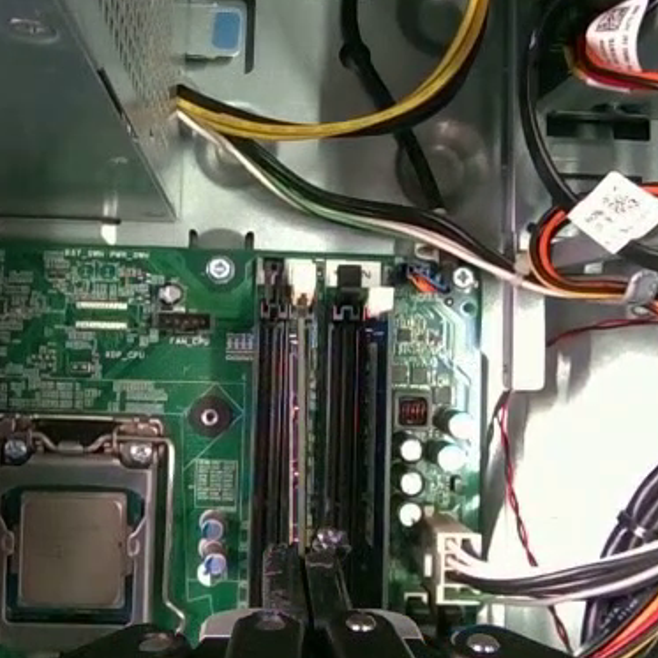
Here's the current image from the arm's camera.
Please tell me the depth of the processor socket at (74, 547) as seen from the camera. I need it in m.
0.20 m.
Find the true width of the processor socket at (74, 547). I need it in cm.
3 cm.
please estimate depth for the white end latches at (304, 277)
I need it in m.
0.20 m.
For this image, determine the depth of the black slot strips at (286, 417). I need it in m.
0.20 m.
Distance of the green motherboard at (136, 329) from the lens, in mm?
206 mm.
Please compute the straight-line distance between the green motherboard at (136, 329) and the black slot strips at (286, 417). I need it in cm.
5 cm.
